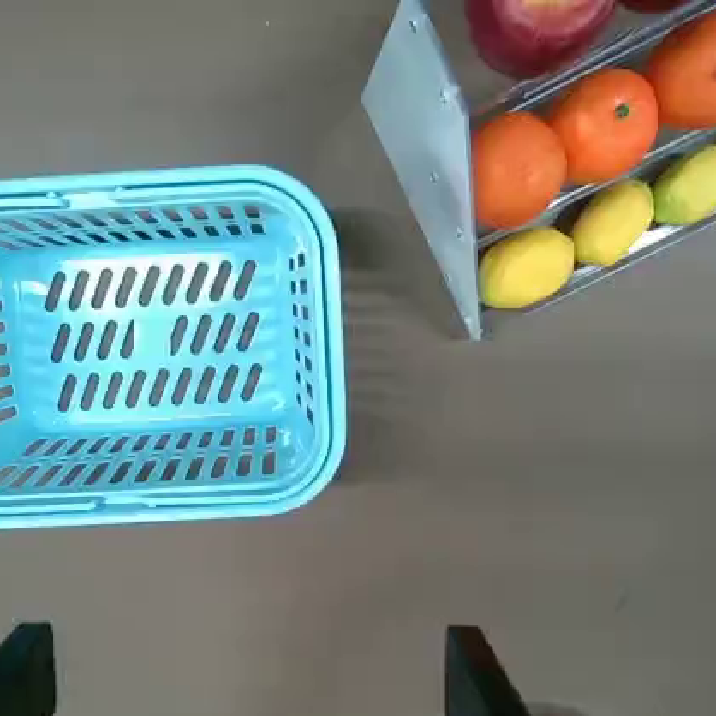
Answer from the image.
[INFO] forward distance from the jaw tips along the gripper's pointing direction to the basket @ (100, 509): 11.9in.
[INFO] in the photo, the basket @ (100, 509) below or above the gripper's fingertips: Above.
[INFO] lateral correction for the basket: Left.
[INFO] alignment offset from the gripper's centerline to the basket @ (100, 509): 5.1in left; 2.0in down.
